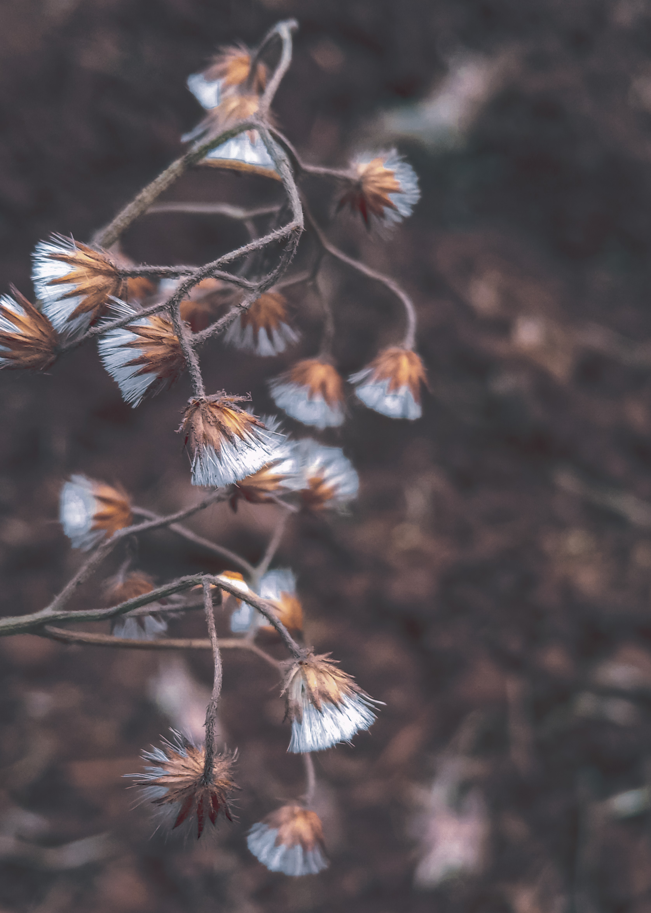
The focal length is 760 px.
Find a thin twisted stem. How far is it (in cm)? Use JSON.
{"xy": [216, 686], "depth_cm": 7.2}
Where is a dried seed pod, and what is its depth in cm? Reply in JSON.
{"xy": [186, 783], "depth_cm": 7.9}
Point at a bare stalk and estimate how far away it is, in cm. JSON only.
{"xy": [152, 644], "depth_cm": 8.8}
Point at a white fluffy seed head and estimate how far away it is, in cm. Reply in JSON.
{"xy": [330, 723], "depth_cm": 8.0}
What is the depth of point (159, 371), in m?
0.079
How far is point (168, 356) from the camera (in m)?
0.078
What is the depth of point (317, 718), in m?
0.081
